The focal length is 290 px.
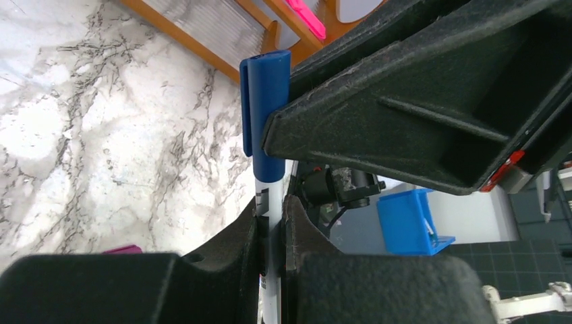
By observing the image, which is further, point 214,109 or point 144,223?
point 214,109

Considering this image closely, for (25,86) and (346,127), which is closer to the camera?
(346,127)

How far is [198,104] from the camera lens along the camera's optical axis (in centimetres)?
42.2

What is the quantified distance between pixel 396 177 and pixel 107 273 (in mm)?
89

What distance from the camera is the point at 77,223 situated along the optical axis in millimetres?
278

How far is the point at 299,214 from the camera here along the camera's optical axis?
11.4 cm

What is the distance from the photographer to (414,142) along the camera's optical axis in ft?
0.327

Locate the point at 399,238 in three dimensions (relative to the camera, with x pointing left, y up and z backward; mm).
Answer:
(-276, -182, -728)

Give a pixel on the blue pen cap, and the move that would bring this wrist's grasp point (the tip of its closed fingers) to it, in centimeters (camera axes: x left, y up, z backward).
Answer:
[265, 114], offset (0.0, 3.3, 6.3)

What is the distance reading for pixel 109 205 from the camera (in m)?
0.303

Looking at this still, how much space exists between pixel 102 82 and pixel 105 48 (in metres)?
0.046

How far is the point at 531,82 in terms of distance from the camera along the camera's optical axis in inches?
3.49

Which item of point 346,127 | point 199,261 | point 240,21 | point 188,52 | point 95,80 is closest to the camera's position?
point 199,261

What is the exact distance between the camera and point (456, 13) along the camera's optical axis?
0.264ft

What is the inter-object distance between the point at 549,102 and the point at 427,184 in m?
0.042

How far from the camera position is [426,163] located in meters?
0.106

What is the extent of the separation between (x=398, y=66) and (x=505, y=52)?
39 mm

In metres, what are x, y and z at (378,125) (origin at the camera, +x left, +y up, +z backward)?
(-0.028, 0.012, -0.090)
